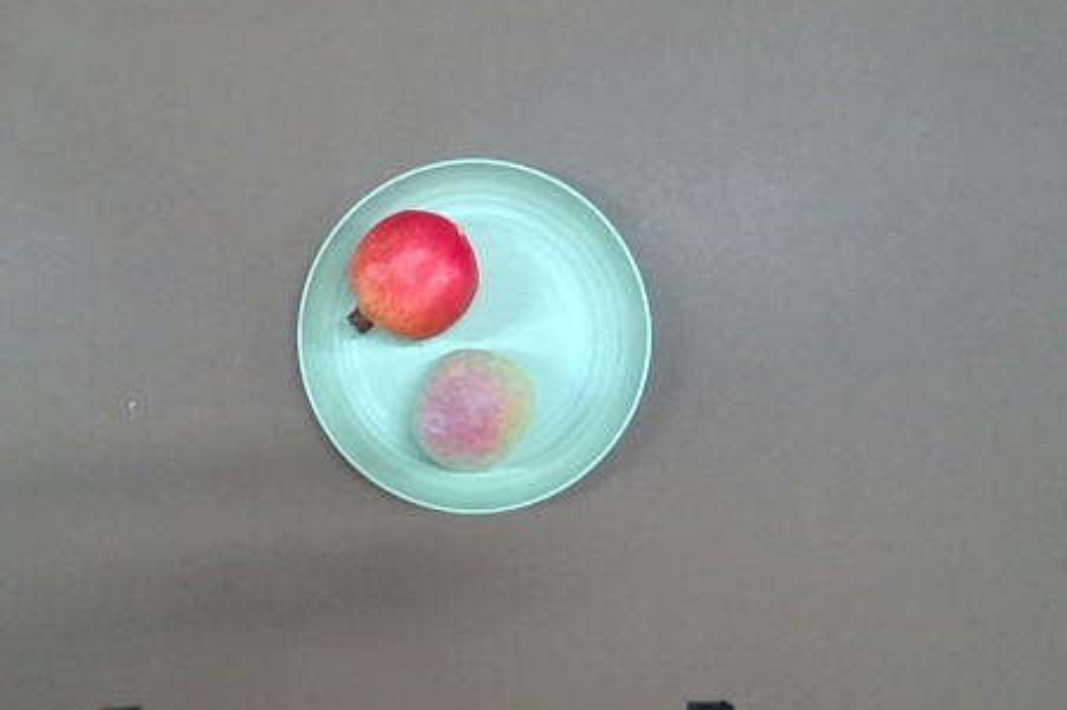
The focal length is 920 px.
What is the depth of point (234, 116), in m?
0.606
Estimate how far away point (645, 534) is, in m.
0.610
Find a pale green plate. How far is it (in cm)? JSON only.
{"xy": [591, 307], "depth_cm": 59.7}
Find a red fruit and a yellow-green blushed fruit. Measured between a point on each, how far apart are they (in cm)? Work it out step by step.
Red fruit: pixel (416, 272), depth ≈ 53.7 cm
Yellow-green blushed fruit: pixel (475, 409), depth ≈ 54.8 cm
Offset across the image ≈ 8.8 cm
Depth offset = 54.8 - 53.7 = 1.1 cm
Straight-line distance = sqrt(offset across the image^2 + depth offset^2) = sqrt(8.8^2 + 1.1^2) = 8.9 cm
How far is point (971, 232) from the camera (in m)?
0.584
